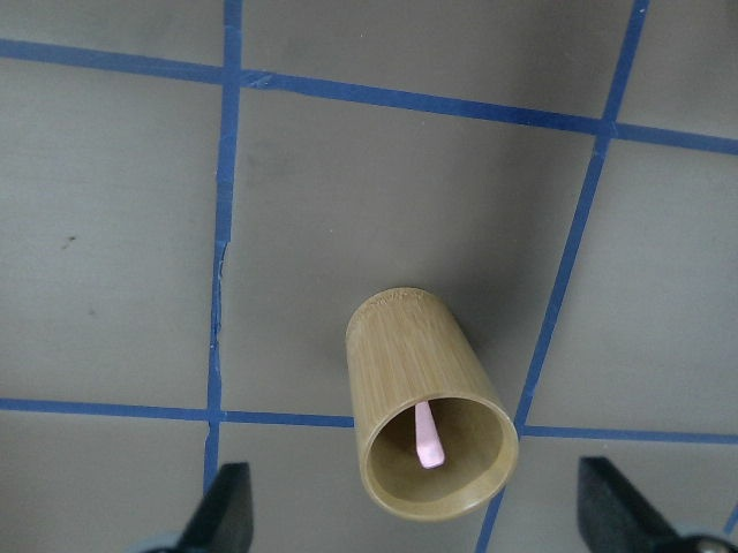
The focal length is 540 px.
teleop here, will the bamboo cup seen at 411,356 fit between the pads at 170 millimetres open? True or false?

true

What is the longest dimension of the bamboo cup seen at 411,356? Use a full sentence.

The physical length of the bamboo cup seen at 411,356 comes to roughly 144 millimetres.

